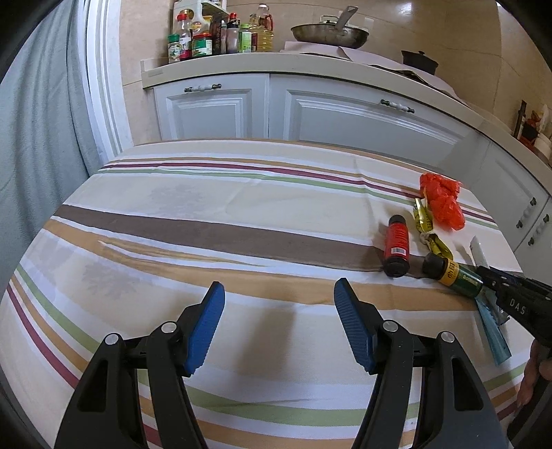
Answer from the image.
point (318, 329) further from lens than point (254, 104)
(yes/no)
no
what depth is point (230, 196) at
Give it in m.
roughly 0.228 m
Estimate the camera's range to point (383, 87). Give it in m.
roughly 0.452 m
what is distance between point (318, 329) and point (240, 344)
Give it in m.
roughly 0.052 m
